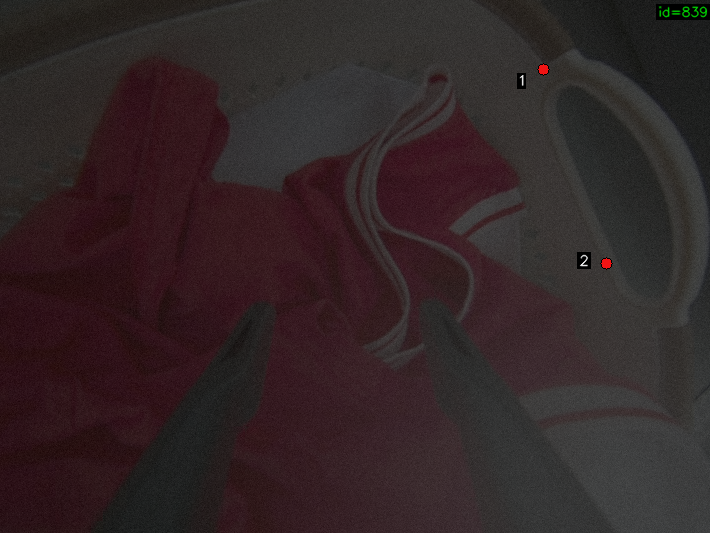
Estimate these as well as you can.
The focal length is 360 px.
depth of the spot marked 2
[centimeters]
Approximately 16.1 centimeters
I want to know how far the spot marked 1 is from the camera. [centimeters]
Approximately 15.0 centimeters
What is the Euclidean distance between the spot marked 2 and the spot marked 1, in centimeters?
Approximately 8.6 centimeters
